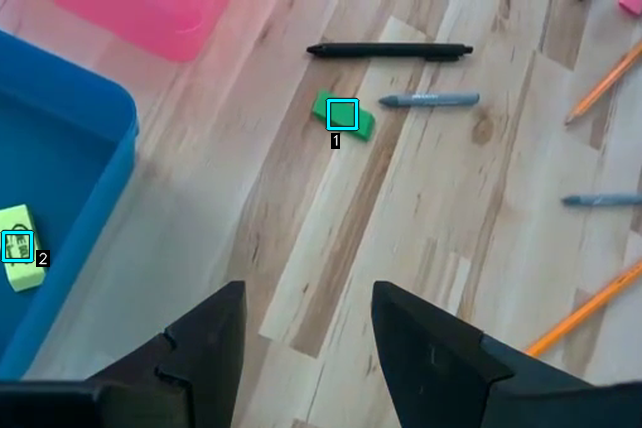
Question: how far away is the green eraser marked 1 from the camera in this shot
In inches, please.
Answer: 12.2

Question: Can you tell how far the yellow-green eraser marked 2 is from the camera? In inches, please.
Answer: 9.6

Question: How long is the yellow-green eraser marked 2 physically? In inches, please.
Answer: 2.0

